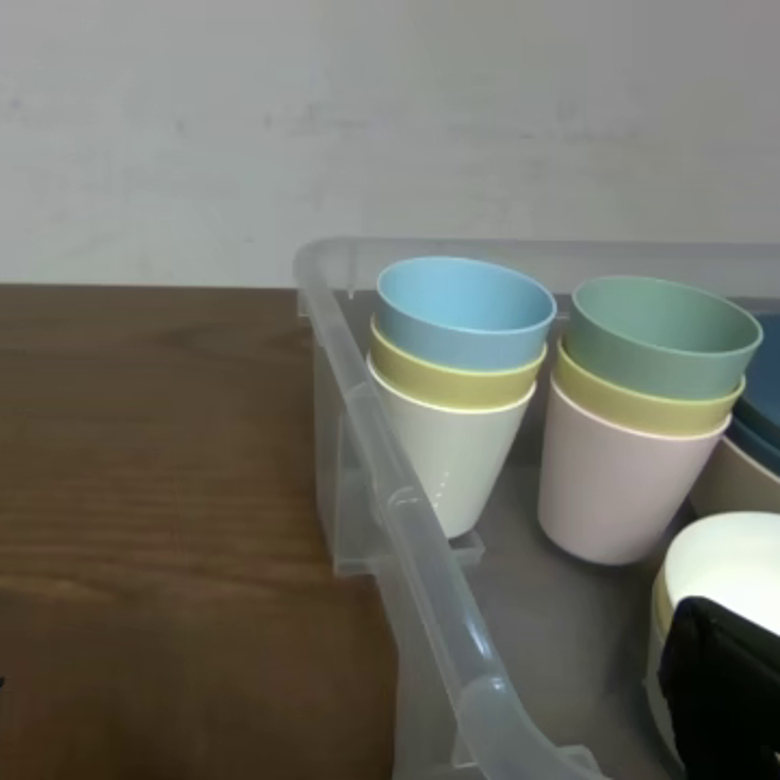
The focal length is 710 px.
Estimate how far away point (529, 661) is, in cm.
29.6
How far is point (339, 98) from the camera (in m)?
0.539
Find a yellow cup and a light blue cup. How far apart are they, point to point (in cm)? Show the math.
Yellow cup: at (635, 410), depth ≈ 27.8 cm
Light blue cup: at (456, 332), depth ≈ 27.2 cm
Gap in the image plane ≈ 7.9 cm
Depth gap = 27.8 - 27.2 = 0.6 cm
Total distance = √(gap in the image plane² + depth gap²) = √(7.9² + 0.6²) = 7.9 cm
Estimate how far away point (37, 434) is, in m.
0.416
